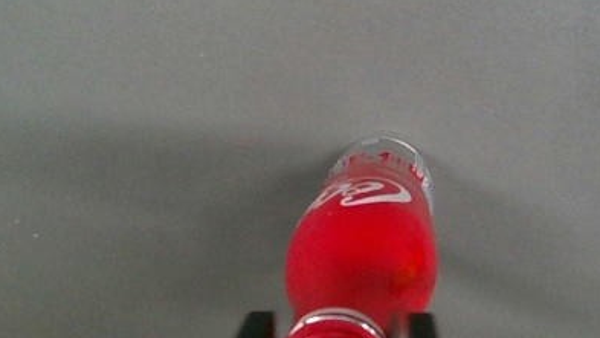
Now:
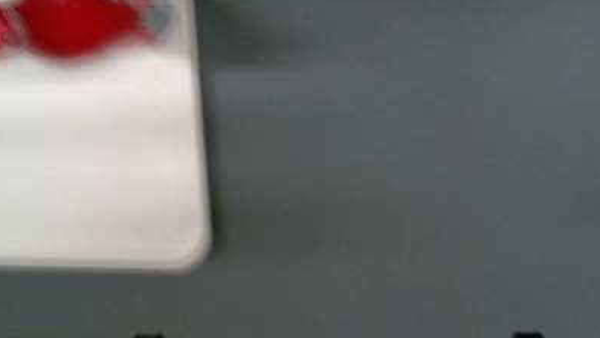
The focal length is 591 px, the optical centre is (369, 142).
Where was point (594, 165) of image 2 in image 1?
[530, 40]
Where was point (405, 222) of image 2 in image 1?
[222, 83]
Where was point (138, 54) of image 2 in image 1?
out of view
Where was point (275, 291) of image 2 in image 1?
[15, 162]
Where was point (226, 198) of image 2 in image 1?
out of view
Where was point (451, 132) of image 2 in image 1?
out of view
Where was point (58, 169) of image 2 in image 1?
out of view
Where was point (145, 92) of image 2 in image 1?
out of view
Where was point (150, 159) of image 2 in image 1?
out of view
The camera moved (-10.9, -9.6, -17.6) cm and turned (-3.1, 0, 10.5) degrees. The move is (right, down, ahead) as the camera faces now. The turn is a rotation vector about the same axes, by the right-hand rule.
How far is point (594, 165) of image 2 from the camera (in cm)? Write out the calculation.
Match in image 1: (530, 40)
Lens distortion: small
With the camera's turn undone = (530, 40) rotated by (3.1, 0, -10.5) degrees = (507, -21)
Parallax in y = -21 - 165 = -186 px
Pixels from centre = -21 - 142 = -163 px
Depth = (focal length * move down - pixels from centre * move ahead) / parallax = (591 * (-9.6) - (-163) * (-17.6)) / (-186) = (-5673.6 - 2868.8) / (-186) = -8542.4 / (-186) = 45.9 cm
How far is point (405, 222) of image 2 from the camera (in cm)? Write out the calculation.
Match in image 1: (222, 83)
Lens distortion: small
With the camera's turn undone = (222, 83) rotated by (3.1, 0, -10.5) degrees = (210, 79)
Parallax in x = 210 - 405 = -195 px
Pixels from centre = 210 - 369 = -159 px
Depth = (focal length * move right - pixels from centre * move ahead) / parallax = (591 * (-10.9) - (-159) * (-17.6)) / (-195) = (-6441.9 - 2798.4) / (-195) = -9240.3 / (-195) = 47.4 cm
